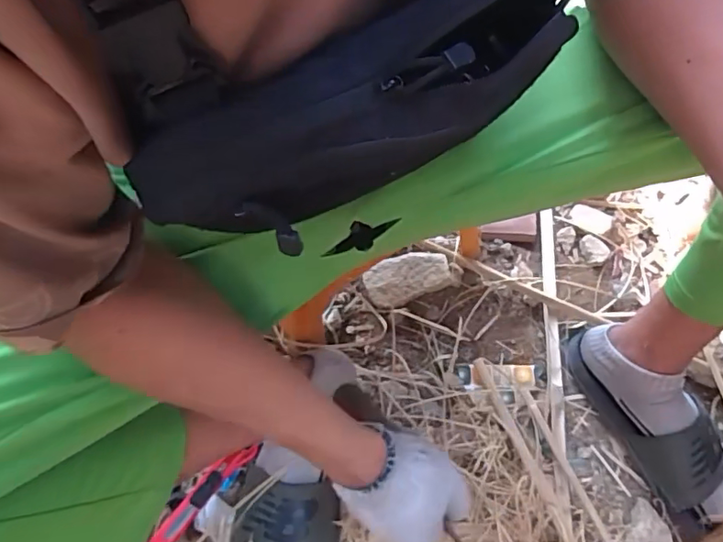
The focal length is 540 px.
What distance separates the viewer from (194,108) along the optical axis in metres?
0.24

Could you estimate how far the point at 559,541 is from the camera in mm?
627

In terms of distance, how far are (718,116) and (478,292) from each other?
0.50m

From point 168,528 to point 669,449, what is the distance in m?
0.57

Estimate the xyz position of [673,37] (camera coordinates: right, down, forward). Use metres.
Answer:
(0.199, -0.149, 0.314)

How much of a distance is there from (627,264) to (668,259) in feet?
0.20

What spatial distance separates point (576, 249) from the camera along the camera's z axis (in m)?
0.80

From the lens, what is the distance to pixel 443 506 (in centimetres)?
46.8

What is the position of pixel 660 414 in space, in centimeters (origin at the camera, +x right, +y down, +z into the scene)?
(35.9, 17.1, 63.2)

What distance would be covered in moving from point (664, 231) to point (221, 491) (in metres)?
0.72

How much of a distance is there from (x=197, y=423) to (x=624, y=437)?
1.685 feet

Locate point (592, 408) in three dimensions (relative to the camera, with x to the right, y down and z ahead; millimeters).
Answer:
(308, 181, 708)

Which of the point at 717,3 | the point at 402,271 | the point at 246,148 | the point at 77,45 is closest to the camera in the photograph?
the point at 77,45

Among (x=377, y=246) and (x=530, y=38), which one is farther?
(x=377, y=246)

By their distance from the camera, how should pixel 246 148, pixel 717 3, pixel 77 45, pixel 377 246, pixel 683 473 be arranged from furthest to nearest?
pixel 683 473
pixel 377 246
pixel 717 3
pixel 246 148
pixel 77 45

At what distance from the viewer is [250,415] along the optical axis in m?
0.39

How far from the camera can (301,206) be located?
272 mm

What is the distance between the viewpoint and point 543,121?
42.4cm

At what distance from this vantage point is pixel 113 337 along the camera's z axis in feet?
1.14

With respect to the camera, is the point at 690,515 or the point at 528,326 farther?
the point at 528,326

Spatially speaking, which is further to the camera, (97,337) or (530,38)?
(97,337)

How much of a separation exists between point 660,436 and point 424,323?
12.51 inches

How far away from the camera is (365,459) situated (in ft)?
1.44
